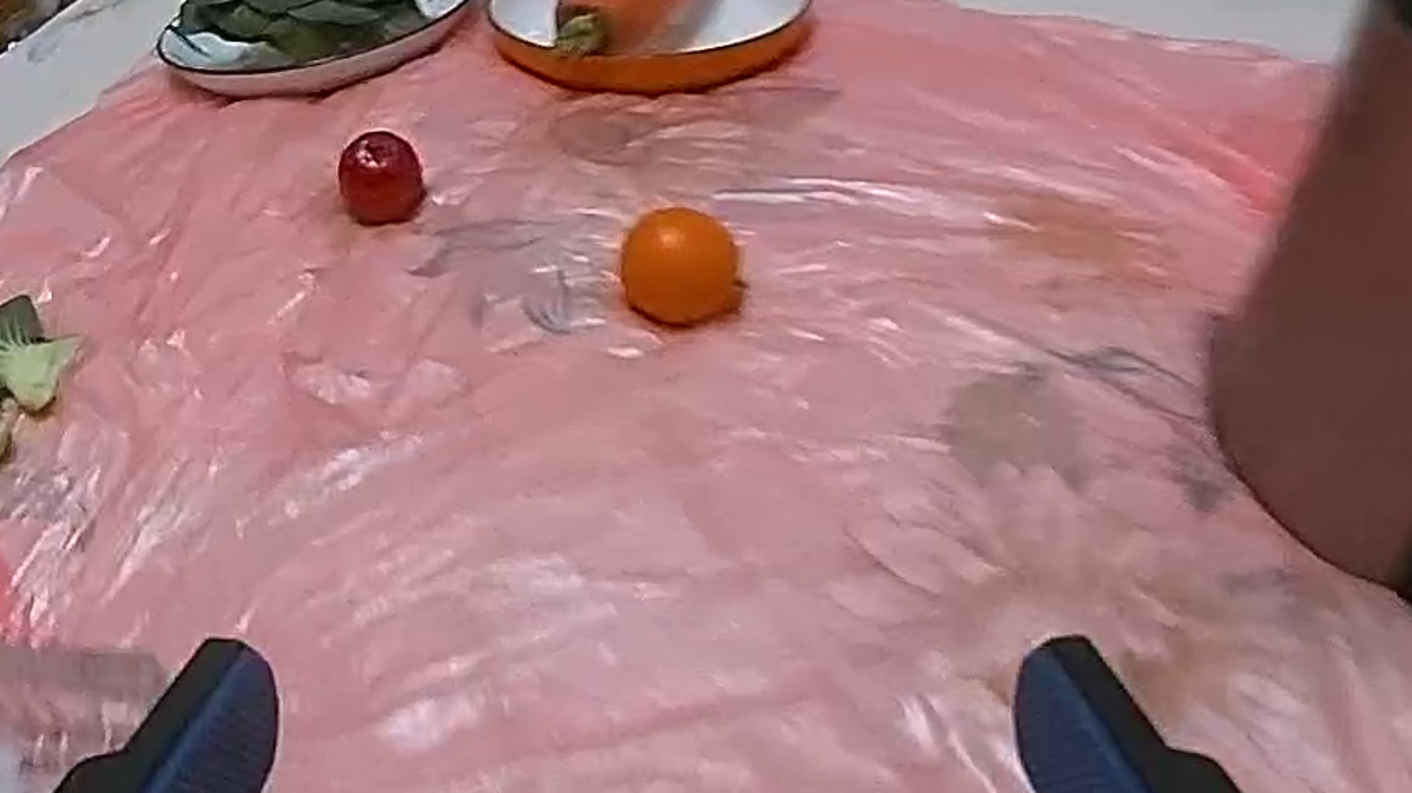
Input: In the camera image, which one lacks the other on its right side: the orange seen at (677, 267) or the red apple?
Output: the orange
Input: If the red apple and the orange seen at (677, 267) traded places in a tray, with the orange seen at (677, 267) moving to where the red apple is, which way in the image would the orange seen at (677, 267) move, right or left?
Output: left
